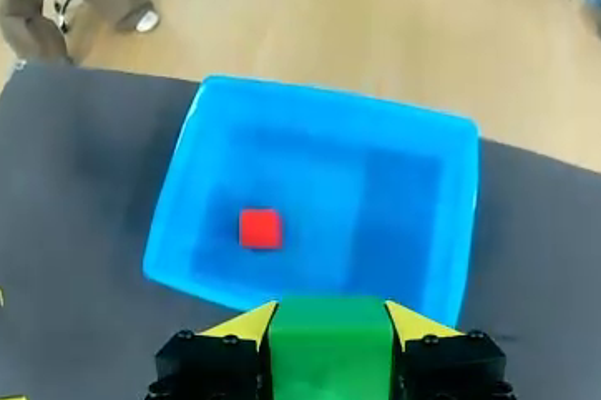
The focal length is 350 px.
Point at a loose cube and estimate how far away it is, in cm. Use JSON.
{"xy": [259, 229], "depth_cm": 27.0}
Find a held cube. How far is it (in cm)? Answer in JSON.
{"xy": [331, 367], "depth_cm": 8.8}
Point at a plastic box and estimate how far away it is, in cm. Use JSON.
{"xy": [465, 211], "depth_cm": 23.6}
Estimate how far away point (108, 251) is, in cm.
30.0
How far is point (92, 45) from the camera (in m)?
1.30
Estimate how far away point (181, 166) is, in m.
0.25
